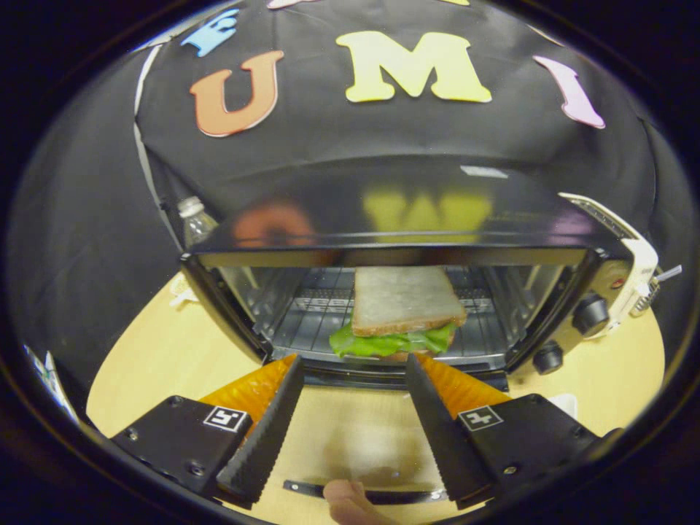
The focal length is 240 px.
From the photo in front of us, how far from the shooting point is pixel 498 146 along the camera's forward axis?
410mm

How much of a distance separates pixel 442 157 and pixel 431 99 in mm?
165

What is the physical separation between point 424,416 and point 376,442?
145 mm

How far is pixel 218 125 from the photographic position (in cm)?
42.7

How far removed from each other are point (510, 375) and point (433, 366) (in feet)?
0.59

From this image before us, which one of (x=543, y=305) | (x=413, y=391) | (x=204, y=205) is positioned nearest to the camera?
(x=413, y=391)

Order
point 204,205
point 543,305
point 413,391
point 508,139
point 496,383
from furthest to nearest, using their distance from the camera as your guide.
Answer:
point 204,205
point 508,139
point 496,383
point 543,305
point 413,391

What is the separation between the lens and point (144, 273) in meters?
0.62

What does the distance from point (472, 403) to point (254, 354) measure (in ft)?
0.69

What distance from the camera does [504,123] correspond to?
36.9 cm

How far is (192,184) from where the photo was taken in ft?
1.63

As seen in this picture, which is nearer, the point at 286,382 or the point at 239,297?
the point at 286,382

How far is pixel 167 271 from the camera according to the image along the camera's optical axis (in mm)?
636

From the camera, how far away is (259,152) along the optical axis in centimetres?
48.0

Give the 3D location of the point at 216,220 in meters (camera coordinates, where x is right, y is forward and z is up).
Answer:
(-0.368, 0.561, 0.133)

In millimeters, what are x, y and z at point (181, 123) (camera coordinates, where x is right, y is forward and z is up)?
(-452, 394, 432)

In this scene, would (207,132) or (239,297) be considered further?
(207,132)

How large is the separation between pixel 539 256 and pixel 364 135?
484 mm

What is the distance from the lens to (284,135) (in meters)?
0.46

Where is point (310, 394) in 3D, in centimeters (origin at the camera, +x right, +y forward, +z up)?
(-4.6, 23.4, -17.7)

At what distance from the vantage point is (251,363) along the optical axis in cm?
26.9

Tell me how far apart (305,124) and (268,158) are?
0.425ft
